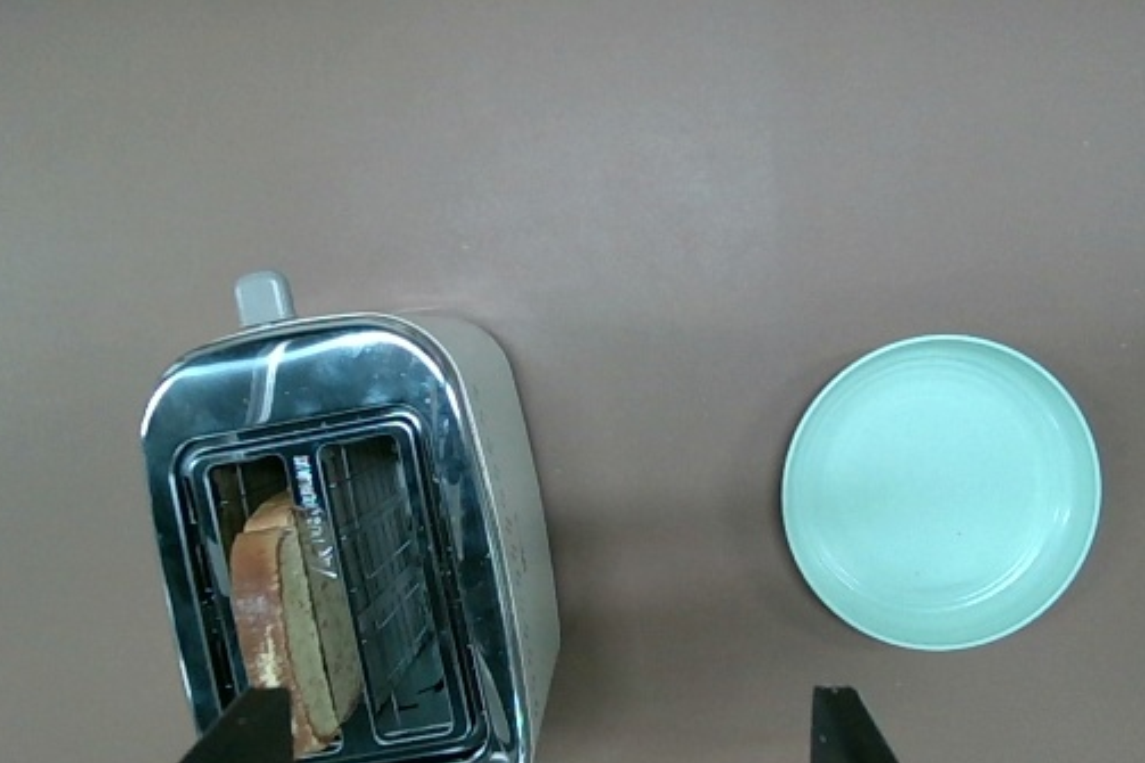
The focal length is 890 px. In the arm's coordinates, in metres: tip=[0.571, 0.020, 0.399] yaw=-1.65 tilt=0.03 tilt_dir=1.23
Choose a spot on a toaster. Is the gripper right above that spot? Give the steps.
Toaster: at (372, 417)
Where the gripper would land: (616, 418)
Error right in the image ≈ -0.103 m
Error up in the image ≈ 0.026 m
Image right, in the arm's axes = (cos(yaw), sin(yaw)) = (cos(-1.65), sin(-1.65)) = (-0.079, -0.997)
Image up, in the arm's axes = (-sin(yaw), cos(yaw)) = (0.997, -0.079)
Move = error right * image right + error up * image up = -0.103 * (-0.079, -0.997) + 0.026 * (0.997, -0.079) = (0.034, 0.101) m
Goal = tip + move = (0.571, 0.020) + (0.034, 0.101) = (0.605, 0.121) m
Distance to move = sqrt(0.034^2 + 0.101^2) = 0.107 m
Lined up (within 0.02 m)? 0.107 >= 0.02, so no
